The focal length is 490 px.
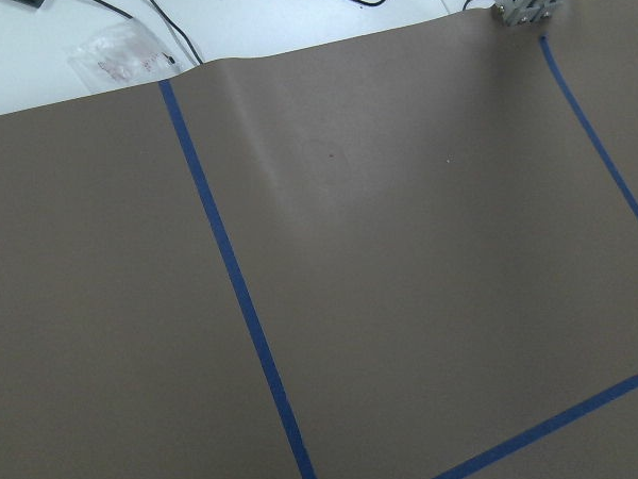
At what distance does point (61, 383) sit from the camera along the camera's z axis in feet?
1.180

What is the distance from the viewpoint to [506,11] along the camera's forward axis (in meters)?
0.535

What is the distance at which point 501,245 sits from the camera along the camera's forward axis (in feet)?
1.523

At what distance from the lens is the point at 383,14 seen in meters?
0.651

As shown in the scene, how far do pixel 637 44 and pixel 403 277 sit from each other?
0.423m

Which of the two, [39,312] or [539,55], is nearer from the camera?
[39,312]

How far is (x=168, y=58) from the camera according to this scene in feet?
1.878

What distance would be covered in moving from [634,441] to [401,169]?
311 millimetres

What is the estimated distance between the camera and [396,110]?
19.32 inches

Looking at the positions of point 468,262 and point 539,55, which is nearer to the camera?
point 468,262

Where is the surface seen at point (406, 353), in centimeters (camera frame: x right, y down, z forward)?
(7.3, 9.6, 41.5)

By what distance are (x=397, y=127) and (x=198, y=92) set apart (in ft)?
0.631

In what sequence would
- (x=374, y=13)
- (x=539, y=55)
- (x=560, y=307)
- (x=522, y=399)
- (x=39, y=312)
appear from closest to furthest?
1. (x=39, y=312)
2. (x=522, y=399)
3. (x=560, y=307)
4. (x=539, y=55)
5. (x=374, y=13)

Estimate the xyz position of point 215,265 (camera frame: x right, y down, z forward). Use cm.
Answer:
(-8.6, 2.2, 40.9)

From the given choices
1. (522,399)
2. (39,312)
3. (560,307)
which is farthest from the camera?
(560,307)

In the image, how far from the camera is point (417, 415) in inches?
15.74

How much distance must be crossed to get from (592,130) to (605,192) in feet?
0.235

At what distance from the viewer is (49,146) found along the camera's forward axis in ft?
1.361

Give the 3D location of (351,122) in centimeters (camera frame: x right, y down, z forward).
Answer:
(3.1, -11.2, 47.7)

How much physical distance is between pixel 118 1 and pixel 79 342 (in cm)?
42.2

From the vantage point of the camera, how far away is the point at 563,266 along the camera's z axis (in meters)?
0.469

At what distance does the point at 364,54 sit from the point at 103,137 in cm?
26.6

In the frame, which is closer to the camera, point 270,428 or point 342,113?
point 270,428
